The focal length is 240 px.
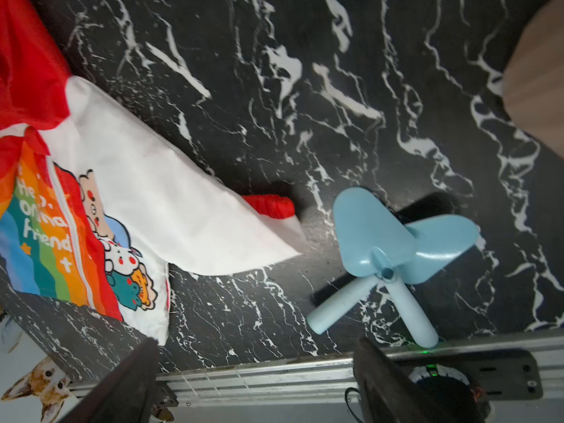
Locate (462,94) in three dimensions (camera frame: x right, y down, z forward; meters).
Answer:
(0.145, -0.089, 0.212)

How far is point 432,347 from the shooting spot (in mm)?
294

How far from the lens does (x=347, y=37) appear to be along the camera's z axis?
208mm

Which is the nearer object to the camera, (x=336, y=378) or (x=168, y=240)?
(x=168, y=240)

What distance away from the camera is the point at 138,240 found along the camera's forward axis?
0.309 meters

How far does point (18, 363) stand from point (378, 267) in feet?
3.011

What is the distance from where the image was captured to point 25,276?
42.0 cm

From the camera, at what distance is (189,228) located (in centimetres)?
27.8

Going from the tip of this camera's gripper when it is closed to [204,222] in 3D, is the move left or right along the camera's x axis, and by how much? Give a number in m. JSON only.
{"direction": "left", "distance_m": 0.083}

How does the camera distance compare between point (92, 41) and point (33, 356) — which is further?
point (33, 356)

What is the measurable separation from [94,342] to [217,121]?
0.575 m

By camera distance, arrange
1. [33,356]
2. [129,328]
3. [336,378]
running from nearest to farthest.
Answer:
[336,378]
[129,328]
[33,356]

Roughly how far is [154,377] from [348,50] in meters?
0.250

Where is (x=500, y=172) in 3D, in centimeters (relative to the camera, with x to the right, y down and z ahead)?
(18.9, -3.2, 23.1)

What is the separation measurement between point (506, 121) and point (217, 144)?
0.260 metres

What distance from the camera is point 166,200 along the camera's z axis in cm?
27.3

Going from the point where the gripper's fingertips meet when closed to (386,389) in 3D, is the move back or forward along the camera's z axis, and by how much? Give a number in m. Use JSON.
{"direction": "back", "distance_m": 0.018}

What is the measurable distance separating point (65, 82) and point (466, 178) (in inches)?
16.93

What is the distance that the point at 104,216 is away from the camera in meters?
0.307

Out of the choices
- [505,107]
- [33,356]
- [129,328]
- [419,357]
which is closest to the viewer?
[505,107]

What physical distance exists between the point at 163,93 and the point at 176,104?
1.8 cm

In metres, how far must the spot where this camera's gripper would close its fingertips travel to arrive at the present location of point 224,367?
0.414

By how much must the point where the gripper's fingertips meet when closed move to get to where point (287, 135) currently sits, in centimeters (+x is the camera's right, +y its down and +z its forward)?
(1.4, -12.5, 15.3)

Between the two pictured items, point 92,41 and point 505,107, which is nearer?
point 505,107

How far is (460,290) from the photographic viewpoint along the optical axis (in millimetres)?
283

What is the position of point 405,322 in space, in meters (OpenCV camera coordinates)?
(0.138, 0.118, 0.285)

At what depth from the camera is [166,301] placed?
36.6 centimetres
